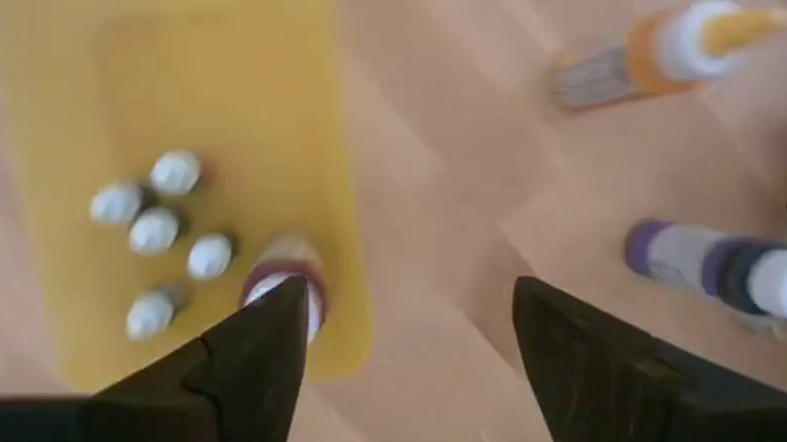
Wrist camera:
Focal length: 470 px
Suppose the picture is shown in a mirror. Does the orange bottle at x=682, y=48 then appear on the left?
A. yes
B. no
A

Say the orange bottle at x=682, y=48 is blown rightward. Does it drift toward the middle or the edge of the image?
A. the middle
B. the edge
B

